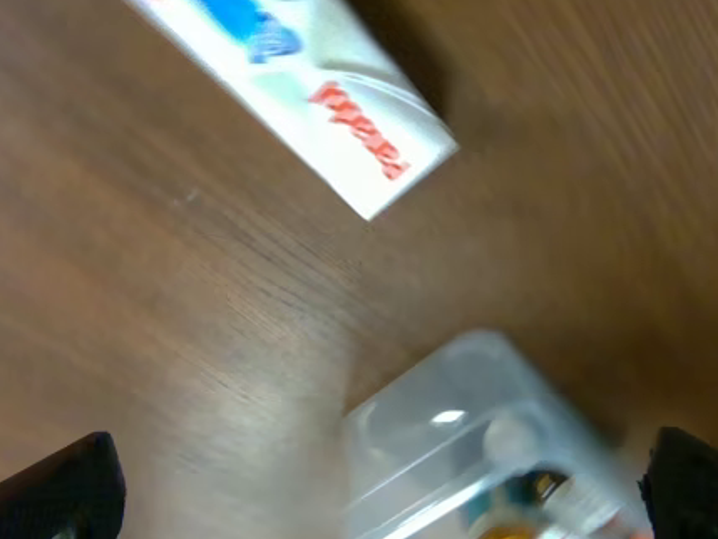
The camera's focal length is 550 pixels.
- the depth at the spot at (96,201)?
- About 251 mm.
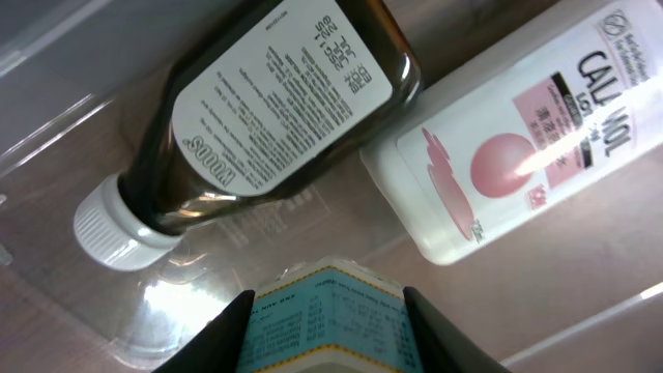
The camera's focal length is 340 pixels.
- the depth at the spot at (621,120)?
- About 106 mm.
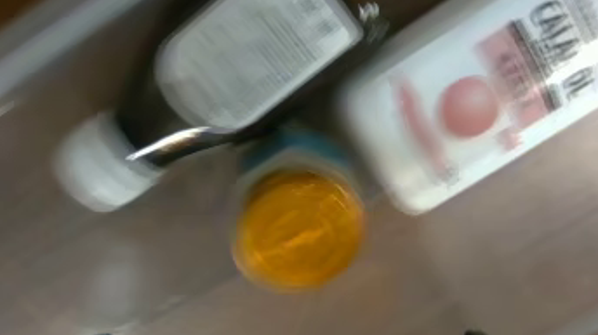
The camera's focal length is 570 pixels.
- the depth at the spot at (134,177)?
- About 188 mm.
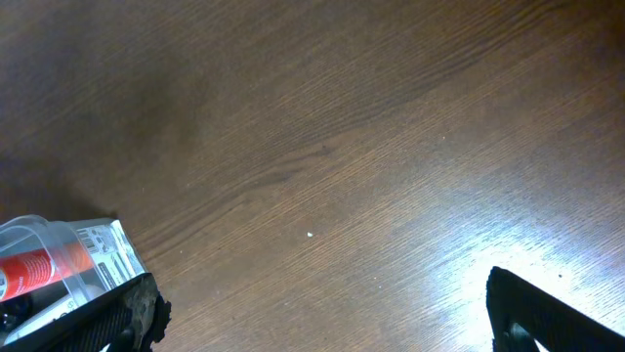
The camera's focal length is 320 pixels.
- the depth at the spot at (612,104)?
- About 307 mm.
